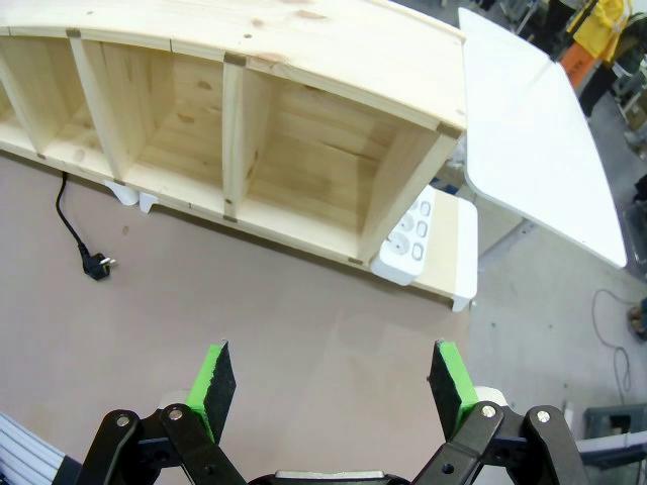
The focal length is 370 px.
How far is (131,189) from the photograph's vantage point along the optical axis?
0.522 metres

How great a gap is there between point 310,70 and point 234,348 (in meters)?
0.375

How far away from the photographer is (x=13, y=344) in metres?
0.396

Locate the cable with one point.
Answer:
(64, 218)

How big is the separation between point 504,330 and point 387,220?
152.6 centimetres

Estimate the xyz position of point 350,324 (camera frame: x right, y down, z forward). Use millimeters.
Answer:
(39, 112, 544)

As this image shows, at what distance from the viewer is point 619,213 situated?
96.96 inches

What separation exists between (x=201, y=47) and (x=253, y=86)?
79 millimetres

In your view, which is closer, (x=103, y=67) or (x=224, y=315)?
(x=103, y=67)

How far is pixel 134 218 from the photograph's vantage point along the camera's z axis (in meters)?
0.539

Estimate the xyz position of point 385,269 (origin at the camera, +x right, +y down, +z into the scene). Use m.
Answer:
(0.087, 0.027, 0.513)

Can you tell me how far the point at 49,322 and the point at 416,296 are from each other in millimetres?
586

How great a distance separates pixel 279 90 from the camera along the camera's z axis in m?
0.489

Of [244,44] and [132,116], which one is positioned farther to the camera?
[132,116]

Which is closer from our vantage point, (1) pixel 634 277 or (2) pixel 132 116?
(2) pixel 132 116

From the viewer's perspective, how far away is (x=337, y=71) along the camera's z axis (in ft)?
0.915

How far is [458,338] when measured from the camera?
57.4 centimetres

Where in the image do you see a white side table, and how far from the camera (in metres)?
[536,142], 0.942 metres

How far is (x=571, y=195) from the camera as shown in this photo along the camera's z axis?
0.875 m
